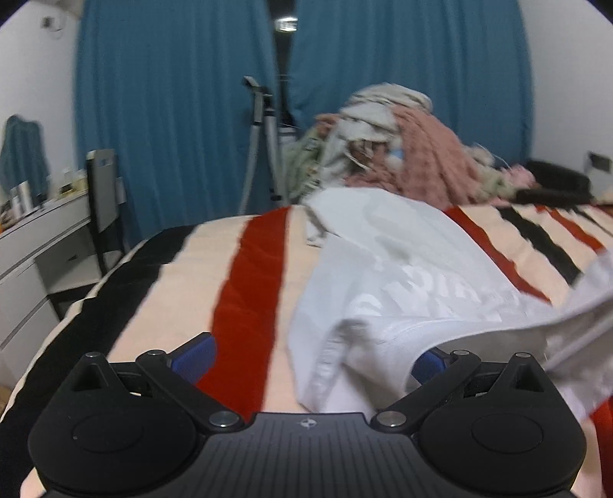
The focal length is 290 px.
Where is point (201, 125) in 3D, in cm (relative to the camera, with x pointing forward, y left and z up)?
(146.4, 63.5, 84.4)

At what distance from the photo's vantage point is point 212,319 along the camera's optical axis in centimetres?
35.2

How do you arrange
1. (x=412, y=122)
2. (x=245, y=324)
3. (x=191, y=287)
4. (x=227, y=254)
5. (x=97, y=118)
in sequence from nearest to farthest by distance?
(x=245, y=324), (x=191, y=287), (x=227, y=254), (x=412, y=122), (x=97, y=118)

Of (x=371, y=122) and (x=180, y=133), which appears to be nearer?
(x=371, y=122)

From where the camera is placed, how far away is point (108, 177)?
1.091 metres

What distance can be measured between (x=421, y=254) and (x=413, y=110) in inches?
39.83

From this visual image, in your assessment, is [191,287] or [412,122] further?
[412,122]

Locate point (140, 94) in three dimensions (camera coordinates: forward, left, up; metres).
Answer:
(1.310, 1.051, 1.081)

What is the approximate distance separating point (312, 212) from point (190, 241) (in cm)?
26.0

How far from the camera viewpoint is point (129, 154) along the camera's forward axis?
4.818 feet

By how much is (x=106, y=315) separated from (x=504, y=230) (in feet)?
2.583

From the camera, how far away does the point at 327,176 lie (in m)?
1.268

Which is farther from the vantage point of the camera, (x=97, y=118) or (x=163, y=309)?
(x=97, y=118)

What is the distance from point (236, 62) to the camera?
1315mm

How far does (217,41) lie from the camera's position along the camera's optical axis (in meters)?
1.236

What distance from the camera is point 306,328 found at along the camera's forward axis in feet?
1.021

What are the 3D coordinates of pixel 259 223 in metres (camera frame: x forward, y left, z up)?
(0.608, 0.107, 0.098)

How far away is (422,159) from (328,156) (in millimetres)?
428

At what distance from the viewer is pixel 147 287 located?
40.5cm

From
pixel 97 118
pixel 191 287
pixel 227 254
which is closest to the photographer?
pixel 191 287

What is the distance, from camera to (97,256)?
104.2cm

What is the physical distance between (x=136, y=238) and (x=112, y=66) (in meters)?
1.231

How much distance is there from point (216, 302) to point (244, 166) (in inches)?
55.10
